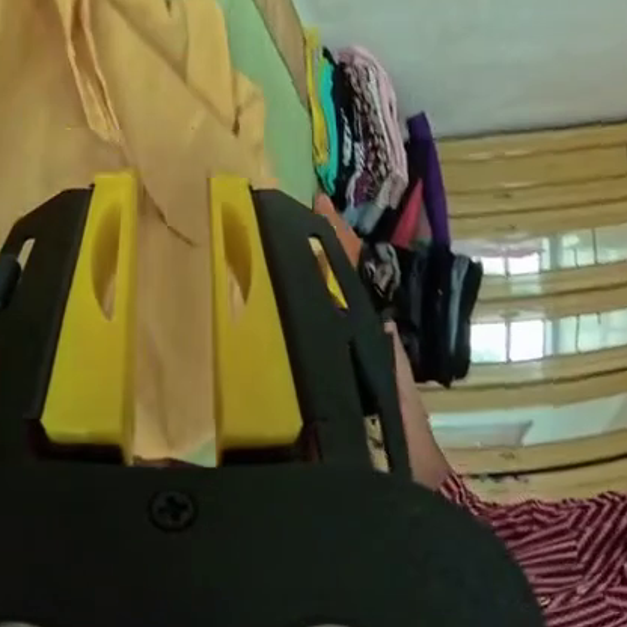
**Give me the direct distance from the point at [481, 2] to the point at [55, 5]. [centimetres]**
107.2 centimetres.

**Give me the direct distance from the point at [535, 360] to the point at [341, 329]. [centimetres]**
185.8 centimetres.

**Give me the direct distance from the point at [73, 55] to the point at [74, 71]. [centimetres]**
0.9 centimetres.

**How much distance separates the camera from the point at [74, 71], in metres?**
0.164 metres.

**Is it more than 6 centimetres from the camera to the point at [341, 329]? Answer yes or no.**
Yes.

